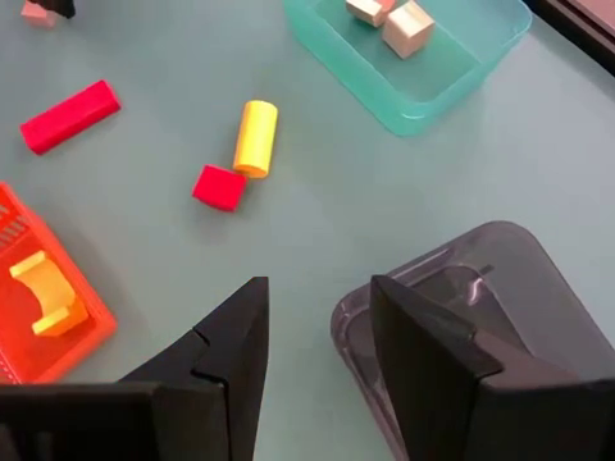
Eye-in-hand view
Operator: Tell me how far into the scene the surface at (90, 97) sits, measured from the camera. I need it in cm.
Robot: The depth is 38.2 cm.
Operator: quick q: the surface at (393, 260) under 20 cm from the cam? Write 1 for yes and 0 for no.
Robot: 0
Operator: Would the surface at (82, 228) be farther from the viewpoint than the surface at (153, 443)? Write 1 for yes and 0 for no.
Robot: 1
Operator: distance camera the surface at (274, 218)
I need it in cm.
Robot: It's about 35.4 cm away.
Operator: I'm trying to figure out if the surface at (310, 345) or the surface at (150, 438) is closer to the camera. Which?
Robot: Looks like the surface at (150, 438).
Operator: In the actual world, the surface at (393, 260) is how far from the surface at (82, 228) in cm?
Robot: They're about 27.0 cm apart.
Operator: Q: distance between the surface at (274, 218) and the surface at (150, 438) in cm?
Robot: ~32.1 cm
Operator: How far apart are the surface at (153, 443) and the surface at (90, 97) in real space, point to point in cm?
Robot: Estimated: 42.1 cm.
